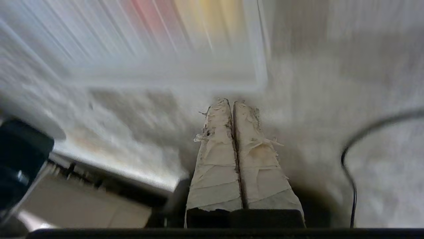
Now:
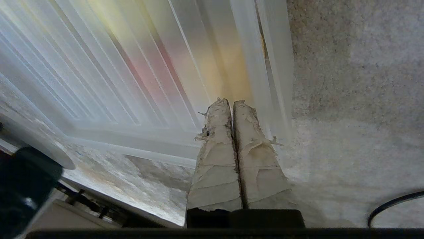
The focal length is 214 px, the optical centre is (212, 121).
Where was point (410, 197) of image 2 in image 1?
[374, 129]
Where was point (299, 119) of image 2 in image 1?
[282, 58]
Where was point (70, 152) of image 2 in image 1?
[61, 120]
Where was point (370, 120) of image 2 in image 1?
[343, 53]
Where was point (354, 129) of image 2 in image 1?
[330, 65]
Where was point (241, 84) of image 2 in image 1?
[230, 24]
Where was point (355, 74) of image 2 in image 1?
[330, 6]
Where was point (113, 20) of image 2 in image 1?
out of view
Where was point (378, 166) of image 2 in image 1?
[349, 101]
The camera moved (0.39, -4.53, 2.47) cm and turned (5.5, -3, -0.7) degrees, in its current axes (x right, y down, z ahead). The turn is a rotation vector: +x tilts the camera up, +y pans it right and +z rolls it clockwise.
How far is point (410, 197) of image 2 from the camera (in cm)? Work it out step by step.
Same point in image 1: (374, 129)
Lens distortion: small
Without the rotation = (374, 129) rotated by (-5.5, 3, 0.7) degrees = (394, 153)
Disparity in y = 153 - 197 = -44 px
Pixels from centre = 153 - 121 = 32 px
Depth = (focal length · move down - pixels from centre · move ahead) / disparity = (214 · (-4.53) - 32 · 2.47) / (-44) = (-969.42 - 79.04) / (-44) = -1048.46 / (-44) = 23.8 cm
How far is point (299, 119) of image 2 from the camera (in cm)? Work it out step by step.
Same point in image 1: (282, 58)
Lens distortion: small
Without the rotation = (282, 58) rotated by (-5.5, 3, 0.7) degrees = (293, 80)
Disparity in y = 80 - 119 = -39 px
Pixels from centre = 80 - 121 = -41 px
Depth = (focal length · move down - pixels from centre · move ahead) / disparity = (214 · (-4.53) - (-41) · 2.47) / (-39) = (-969.42 - (-101.27)) / (-39) = -868.15 / (-39) = 22.3 cm
